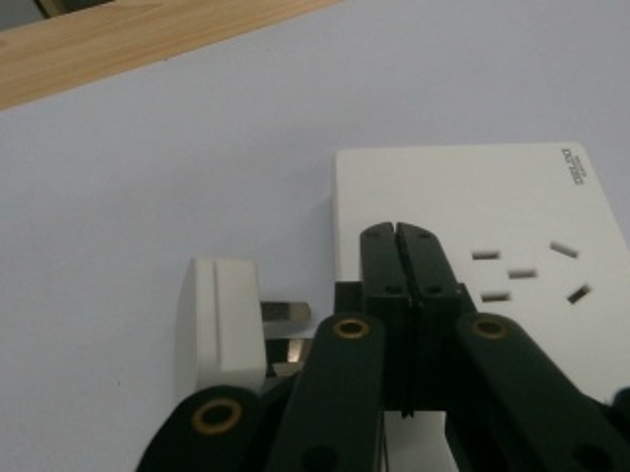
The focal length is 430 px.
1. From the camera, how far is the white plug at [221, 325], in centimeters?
about 10.3 centimetres
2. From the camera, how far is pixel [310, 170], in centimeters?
about 16.8 centimetres
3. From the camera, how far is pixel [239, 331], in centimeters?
about 10.4 centimetres
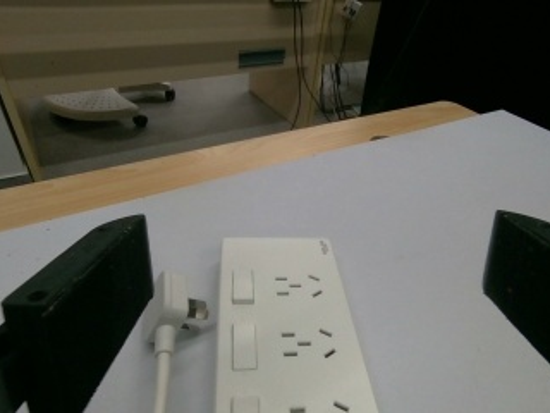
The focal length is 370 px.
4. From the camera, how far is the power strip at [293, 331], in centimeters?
about 22.7 centimetres
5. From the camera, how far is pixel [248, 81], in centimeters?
about 225.0 centimetres
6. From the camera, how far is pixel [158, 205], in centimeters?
about 34.7 centimetres
